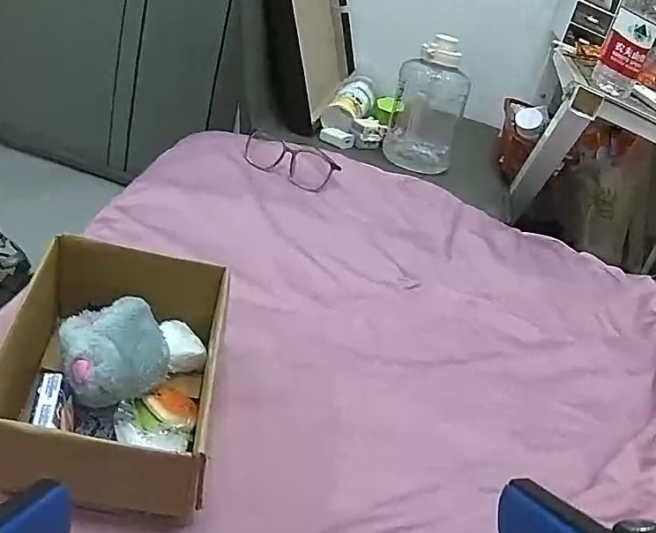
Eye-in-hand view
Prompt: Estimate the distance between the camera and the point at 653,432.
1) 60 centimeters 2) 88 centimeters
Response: 1

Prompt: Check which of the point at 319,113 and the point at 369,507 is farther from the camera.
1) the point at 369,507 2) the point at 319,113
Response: 2

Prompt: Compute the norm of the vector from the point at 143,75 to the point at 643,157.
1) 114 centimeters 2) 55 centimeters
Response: 1

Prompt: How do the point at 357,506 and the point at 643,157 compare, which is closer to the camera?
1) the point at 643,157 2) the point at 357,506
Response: 2

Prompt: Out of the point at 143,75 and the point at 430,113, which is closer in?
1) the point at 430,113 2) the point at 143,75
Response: 1

